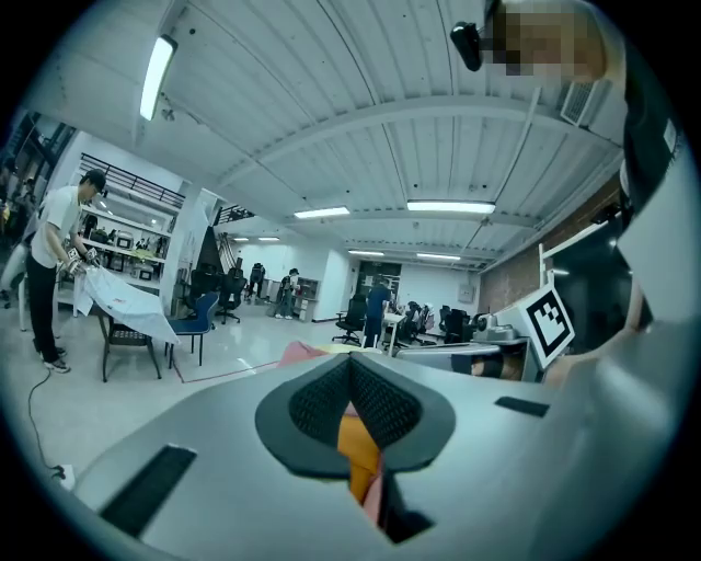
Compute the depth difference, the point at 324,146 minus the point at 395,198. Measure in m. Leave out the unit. -0.93
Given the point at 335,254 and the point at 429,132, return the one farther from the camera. point at 335,254
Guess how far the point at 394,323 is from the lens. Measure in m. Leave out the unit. 3.10
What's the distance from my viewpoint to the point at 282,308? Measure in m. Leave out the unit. 4.28
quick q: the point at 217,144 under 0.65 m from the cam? no
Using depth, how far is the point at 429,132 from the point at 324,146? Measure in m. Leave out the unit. 1.26
